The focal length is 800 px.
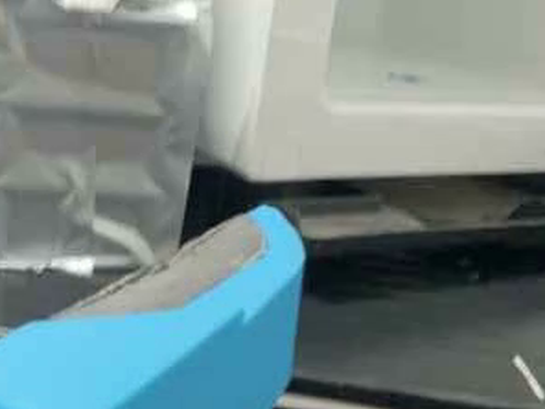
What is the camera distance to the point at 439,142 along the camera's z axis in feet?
1.37

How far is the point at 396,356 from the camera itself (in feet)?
1.03

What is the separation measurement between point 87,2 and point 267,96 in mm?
90

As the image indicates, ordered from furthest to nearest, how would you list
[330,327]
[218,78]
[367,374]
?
[218,78] > [330,327] > [367,374]

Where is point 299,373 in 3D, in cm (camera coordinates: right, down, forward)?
(0.8, 5.8, 29.0)

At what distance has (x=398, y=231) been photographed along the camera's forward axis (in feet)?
1.18

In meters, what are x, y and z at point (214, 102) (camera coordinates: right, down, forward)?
(-0.027, -0.048, 0.375)

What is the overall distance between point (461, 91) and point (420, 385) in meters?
0.23

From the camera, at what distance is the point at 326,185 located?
15.96 inches

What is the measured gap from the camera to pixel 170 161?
341mm

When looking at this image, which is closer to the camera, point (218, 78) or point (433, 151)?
point (218, 78)

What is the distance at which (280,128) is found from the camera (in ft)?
1.18

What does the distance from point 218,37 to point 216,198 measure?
95 millimetres

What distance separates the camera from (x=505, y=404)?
0.29 metres

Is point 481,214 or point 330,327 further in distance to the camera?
point 481,214

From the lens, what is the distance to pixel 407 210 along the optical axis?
431 mm

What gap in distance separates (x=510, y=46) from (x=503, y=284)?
0.880 ft

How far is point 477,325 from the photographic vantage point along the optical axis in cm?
35.1

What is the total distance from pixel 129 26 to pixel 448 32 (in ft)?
1.29

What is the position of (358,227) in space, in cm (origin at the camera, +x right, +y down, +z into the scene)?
(3.9, 1.0, 38.2)

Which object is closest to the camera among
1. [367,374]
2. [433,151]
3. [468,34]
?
[367,374]

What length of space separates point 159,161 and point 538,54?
35.3 centimetres

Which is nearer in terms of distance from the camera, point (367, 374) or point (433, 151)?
point (367, 374)
